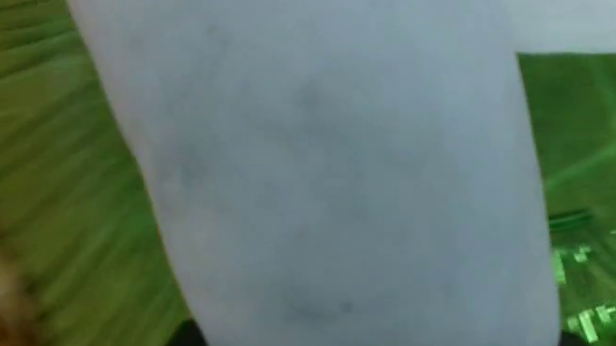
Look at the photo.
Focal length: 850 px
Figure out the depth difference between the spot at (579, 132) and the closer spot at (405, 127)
12.3 centimeters
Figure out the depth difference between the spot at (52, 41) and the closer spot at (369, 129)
9.1 centimeters
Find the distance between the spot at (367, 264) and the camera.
9.8 centimeters
